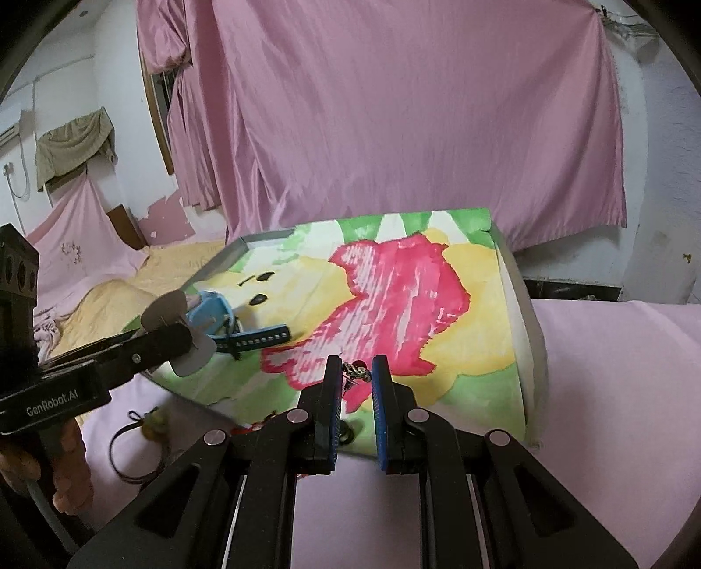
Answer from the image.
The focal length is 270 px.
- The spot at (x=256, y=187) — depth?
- around 34.0 inches
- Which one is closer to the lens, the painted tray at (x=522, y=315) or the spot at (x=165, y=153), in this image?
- the painted tray at (x=522, y=315)
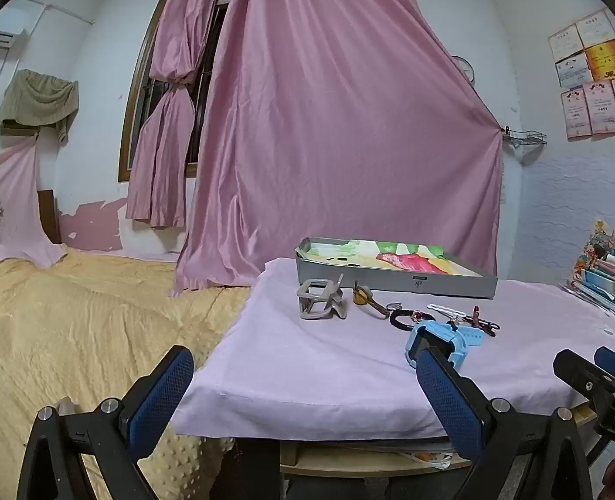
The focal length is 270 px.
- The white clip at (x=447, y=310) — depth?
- around 12.4 inches
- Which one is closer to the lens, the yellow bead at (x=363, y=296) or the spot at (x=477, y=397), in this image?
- the spot at (x=477, y=397)
